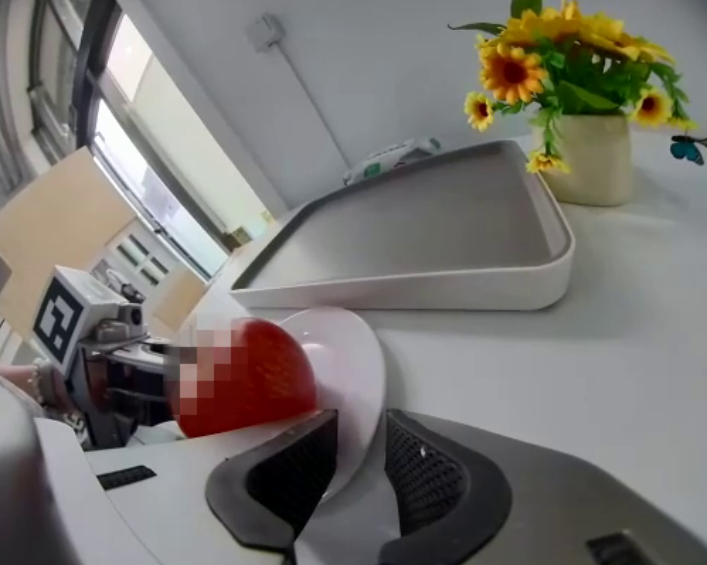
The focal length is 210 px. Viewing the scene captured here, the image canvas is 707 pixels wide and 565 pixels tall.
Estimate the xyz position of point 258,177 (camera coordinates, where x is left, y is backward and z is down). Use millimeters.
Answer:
(333, -700, -377)

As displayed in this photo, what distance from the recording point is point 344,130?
542 millimetres

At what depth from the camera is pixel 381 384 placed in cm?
11.6

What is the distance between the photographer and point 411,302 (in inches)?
5.43

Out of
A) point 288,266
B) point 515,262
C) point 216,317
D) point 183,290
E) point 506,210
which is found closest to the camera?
point 515,262

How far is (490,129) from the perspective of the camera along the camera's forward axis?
0.41 metres

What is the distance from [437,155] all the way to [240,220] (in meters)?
1.42

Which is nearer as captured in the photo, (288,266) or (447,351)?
(447,351)

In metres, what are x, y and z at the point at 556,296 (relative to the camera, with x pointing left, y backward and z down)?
(-0.110, -0.090, 0.004)

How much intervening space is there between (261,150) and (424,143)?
57.1 cm

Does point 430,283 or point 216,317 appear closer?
point 430,283

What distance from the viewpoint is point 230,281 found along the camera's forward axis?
0.47 meters

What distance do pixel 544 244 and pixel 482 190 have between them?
10.5 cm

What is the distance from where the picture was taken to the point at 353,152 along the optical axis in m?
0.58

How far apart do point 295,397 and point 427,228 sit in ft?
0.58

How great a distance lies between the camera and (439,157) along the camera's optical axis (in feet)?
0.93

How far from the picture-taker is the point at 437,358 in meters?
0.11
